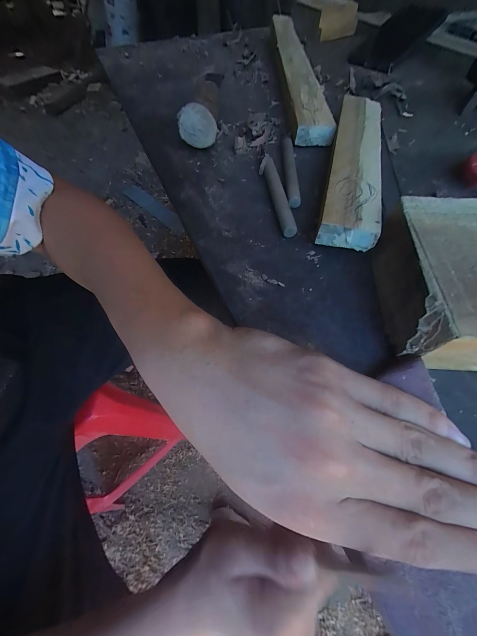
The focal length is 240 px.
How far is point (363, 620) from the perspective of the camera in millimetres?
611

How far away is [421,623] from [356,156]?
11.27 inches

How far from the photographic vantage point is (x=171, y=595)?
0.19m

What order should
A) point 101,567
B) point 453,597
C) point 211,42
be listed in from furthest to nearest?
point 211,42 > point 101,567 > point 453,597

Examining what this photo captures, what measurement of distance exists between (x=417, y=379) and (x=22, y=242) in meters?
0.33

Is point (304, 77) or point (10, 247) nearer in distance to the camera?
point (10, 247)

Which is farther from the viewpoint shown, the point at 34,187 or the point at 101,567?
the point at 101,567

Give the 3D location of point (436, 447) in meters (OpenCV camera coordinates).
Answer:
(0.090, 0.059, 0.111)

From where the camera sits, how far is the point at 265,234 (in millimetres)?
199

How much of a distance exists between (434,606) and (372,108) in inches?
15.60

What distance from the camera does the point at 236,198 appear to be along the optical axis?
22.1 cm

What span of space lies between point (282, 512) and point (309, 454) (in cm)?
2.6

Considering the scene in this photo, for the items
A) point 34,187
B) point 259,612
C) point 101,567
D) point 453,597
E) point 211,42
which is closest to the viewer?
point 453,597

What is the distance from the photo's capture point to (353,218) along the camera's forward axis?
0.563ft

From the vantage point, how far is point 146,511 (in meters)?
0.71

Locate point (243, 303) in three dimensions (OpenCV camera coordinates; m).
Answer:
(0.003, -0.010, 0.168)

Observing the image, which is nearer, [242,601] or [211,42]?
[242,601]

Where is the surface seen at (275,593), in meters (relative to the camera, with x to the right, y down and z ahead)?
(0.022, 0.164, 0.145)

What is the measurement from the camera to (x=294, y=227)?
7.52 inches

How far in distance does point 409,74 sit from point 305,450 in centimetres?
59.3

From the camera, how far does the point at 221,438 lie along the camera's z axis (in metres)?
0.11

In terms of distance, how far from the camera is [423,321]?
126 mm

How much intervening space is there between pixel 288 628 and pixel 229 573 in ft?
0.14
